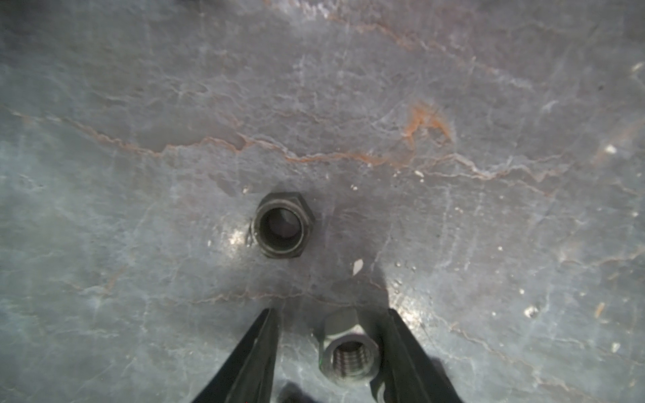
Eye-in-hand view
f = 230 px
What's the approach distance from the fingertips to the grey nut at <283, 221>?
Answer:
1.4 cm
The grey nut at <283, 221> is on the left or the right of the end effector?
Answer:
Left
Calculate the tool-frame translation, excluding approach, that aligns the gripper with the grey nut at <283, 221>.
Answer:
1.6 cm to the left, 3.9 cm up
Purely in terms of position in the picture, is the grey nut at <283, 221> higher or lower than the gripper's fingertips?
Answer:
Higher
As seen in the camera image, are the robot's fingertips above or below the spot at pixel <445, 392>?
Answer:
Above
